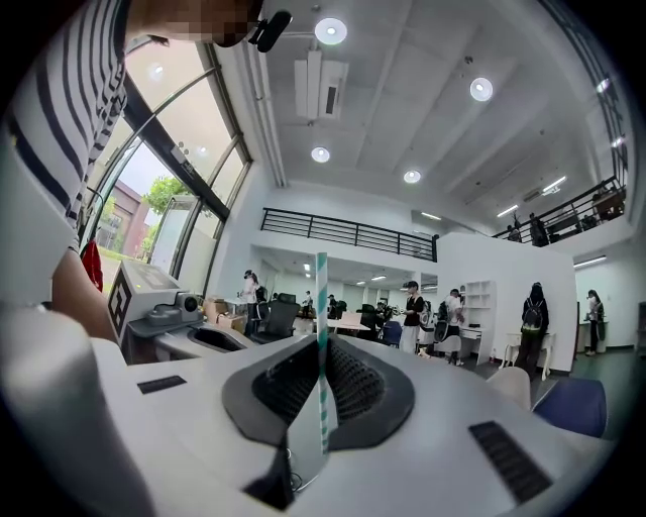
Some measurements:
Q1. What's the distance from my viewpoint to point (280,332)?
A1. That's 2.07 m.

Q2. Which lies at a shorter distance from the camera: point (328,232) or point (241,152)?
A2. That would be point (241,152).

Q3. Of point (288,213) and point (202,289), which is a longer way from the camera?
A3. Probably point (288,213).

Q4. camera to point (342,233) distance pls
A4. Roughly 4.63 m.

